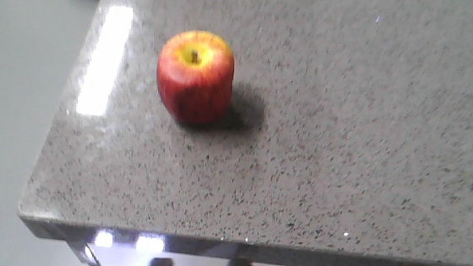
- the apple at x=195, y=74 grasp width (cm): 6.1
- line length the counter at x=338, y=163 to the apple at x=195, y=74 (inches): 5.5
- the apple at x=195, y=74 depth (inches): 12.6
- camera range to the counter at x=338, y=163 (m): 0.348
